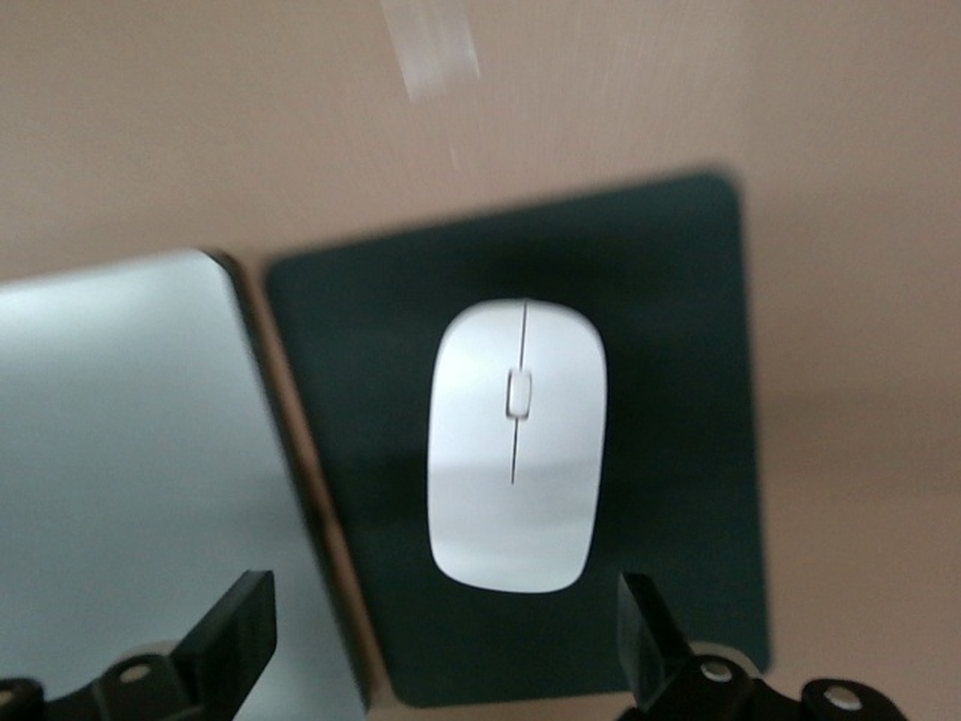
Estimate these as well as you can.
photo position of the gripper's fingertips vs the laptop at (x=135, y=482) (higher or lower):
Lower.
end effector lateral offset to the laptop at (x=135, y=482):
Left by 12 centimeters.
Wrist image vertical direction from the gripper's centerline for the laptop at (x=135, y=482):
Up.
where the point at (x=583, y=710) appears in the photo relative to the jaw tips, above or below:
Below.
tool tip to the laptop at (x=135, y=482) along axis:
6 centimeters.
